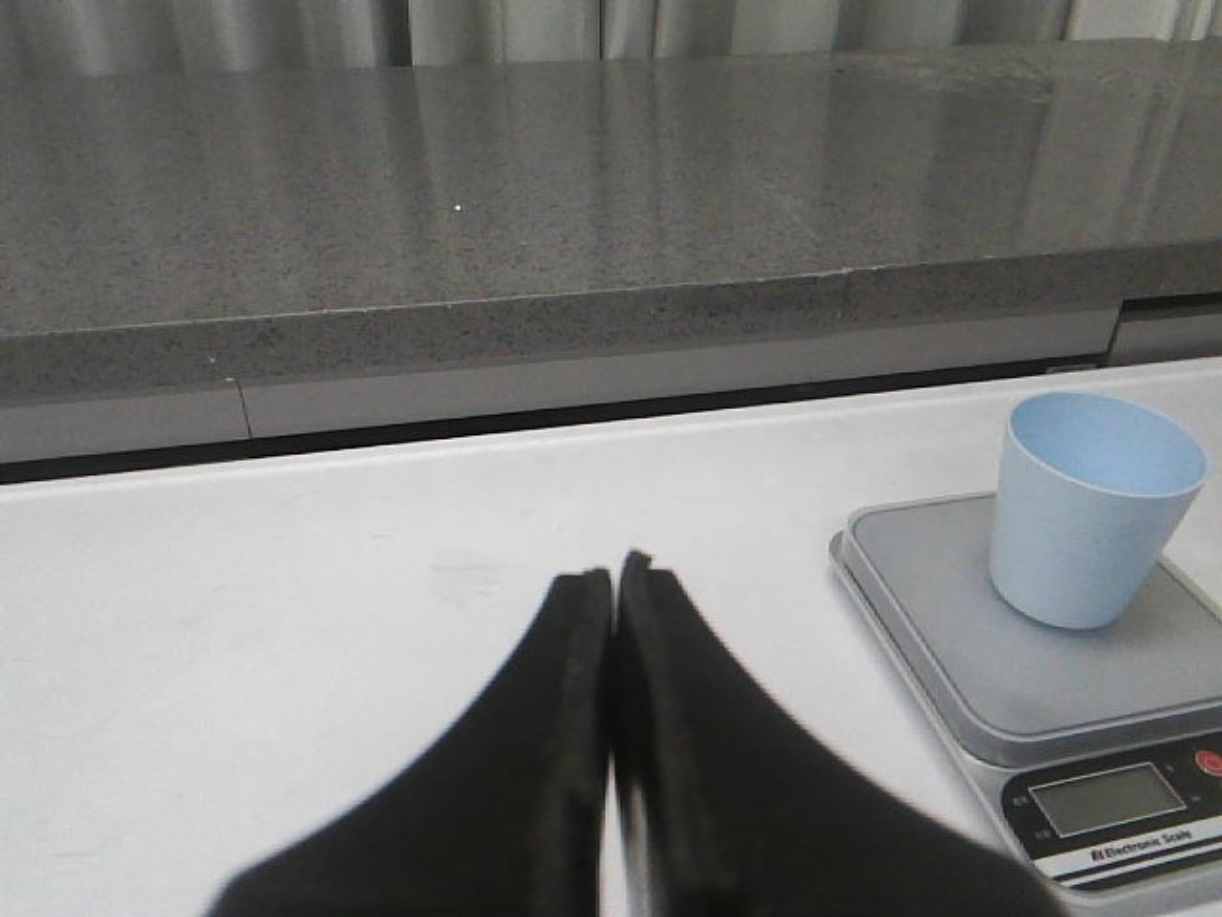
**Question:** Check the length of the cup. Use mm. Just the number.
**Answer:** 99

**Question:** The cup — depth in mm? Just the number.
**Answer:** 359

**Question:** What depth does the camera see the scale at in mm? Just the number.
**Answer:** 366

